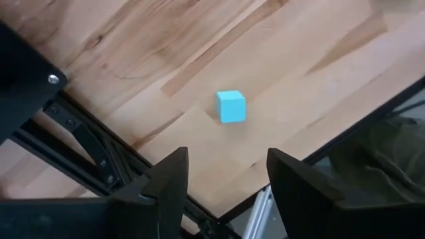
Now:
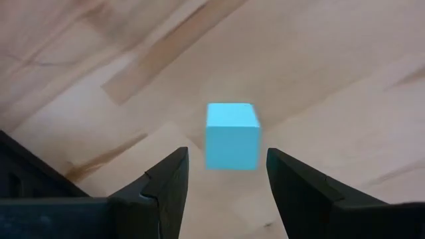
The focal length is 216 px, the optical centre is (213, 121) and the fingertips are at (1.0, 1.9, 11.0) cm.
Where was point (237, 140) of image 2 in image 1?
[236, 105]
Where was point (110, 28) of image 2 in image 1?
[169, 57]
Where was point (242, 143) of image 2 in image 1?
[238, 106]
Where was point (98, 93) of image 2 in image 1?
[158, 92]
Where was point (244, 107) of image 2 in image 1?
[236, 91]
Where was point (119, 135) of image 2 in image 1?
[167, 115]
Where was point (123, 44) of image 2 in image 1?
[175, 65]
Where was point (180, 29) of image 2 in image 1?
[204, 55]
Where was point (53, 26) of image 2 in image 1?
[139, 58]
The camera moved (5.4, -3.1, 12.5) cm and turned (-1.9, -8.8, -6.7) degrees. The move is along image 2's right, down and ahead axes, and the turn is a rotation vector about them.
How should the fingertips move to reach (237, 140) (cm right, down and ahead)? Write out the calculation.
In image 1: (236, 105)
Lens distortion: small
With the camera's turn undone = (236, 105) rotated by (1.9, 8.8, 6.7) degrees = (273, 102)
Shift in y = 102 - 140 = -38 px
Pixels from centre = 102 - 121 = -19 px
Depth = (focal length * move down - pixels from centre * move ahead) / shift = (216 * (-3.1) - (-19) * 12.5) / (-38) = (-669.6 - (-237.5)) / (-38) = -432.1 / (-38) = 11.4 cm
Right of the camera = (x - centre x) * depth / focal length = (237 - 213) * 11.4 / 216 = 1.3 cm
Down from the camera = (y - centre y) * depth / focal length = (140 - 121) * 11.4 / 216 = 1.0 cm
From the fingertips = (right, down, depth) - fingertips = (1.3, 1.0, 11.4) - (1.0, 1.9, 11.0) = (0.3, -0.9, 0.4) cm
Would the fingertips close on that exact spot? maybe
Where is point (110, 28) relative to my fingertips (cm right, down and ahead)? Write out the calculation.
In image 1: (169, 57)
Lens distortion: small
With the camera's turn undone = (169, 57) rotated by (1.9, 8.8, 6.7) degrees = (210, 48)
Shift in x = 210 - 110 = 100 px
Pixels from centre = 210 - 213 = -3 px
Depth = (focal length * move right - pixels from centre * move ahead) / shift = (216 * 5.4 - (-3) * 12.5) / 100 = (1166.4 - (-37.5)) / 100 = 1203.9 / 100 = 12.0 cm
Right of the camera = (x - centre x) * depth / focal length = (110 - 213) * 12.0 / 216 = -5.7 cm
Down from the camera = (y - centre y) * depth / focal length = (28 - 121) * 12.0 / 216 = -5.2 cm
From the fingertips = (right, down, depth) - fingertips = (-5.7, -5.2, 12.0) - (1.0, 1.9, 11.0) = (-6.7, -7.1, 1.0) cm
Would the fingertips close on that exact spot? no
